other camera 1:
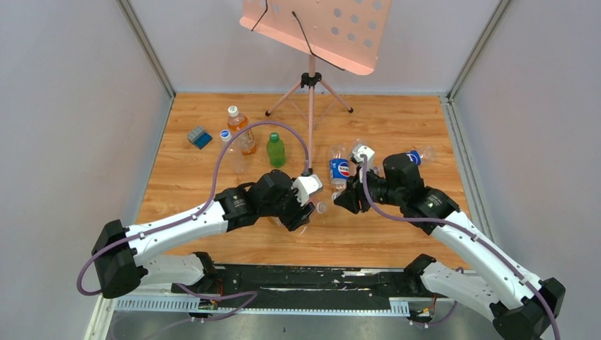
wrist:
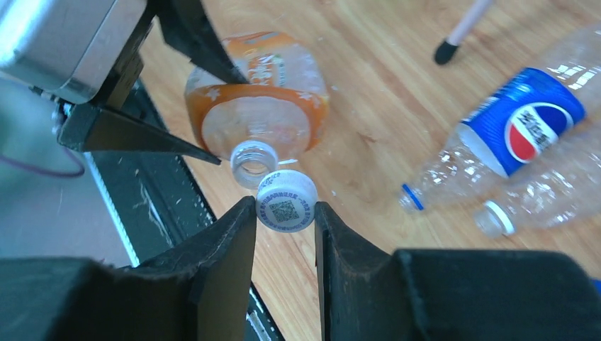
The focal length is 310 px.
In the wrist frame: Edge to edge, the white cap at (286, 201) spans 1.1 in.
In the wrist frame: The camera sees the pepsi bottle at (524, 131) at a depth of 10.1 in.
